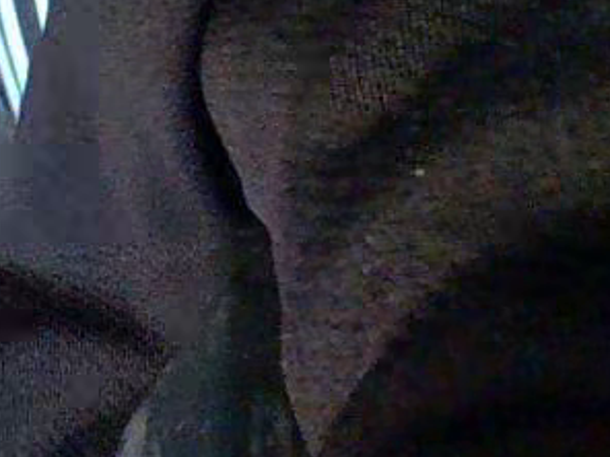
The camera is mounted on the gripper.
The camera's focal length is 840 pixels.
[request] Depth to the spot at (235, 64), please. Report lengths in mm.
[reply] I'd estimate 71 millimetres.
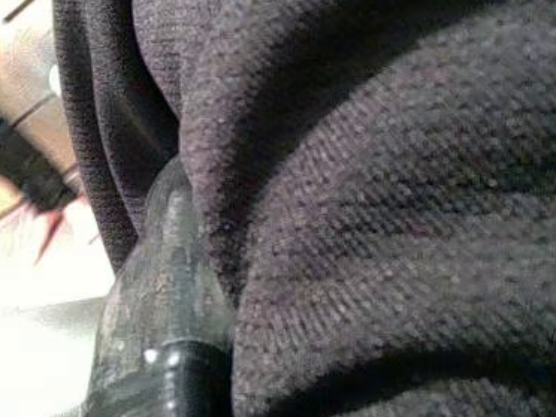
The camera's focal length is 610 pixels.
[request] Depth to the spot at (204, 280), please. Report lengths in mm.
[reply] I'd estimate 63 millimetres.
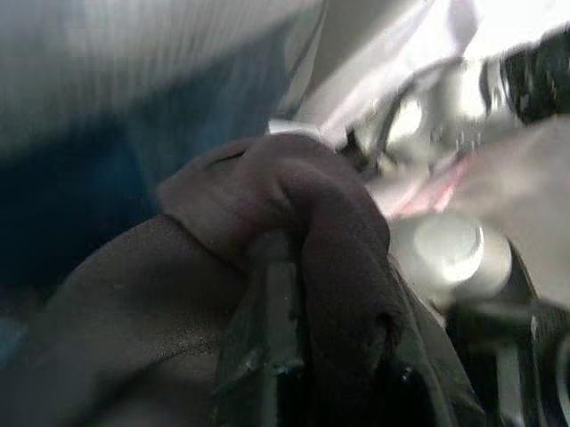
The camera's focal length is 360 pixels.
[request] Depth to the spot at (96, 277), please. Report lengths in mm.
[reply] I'd estimate 101 millimetres.
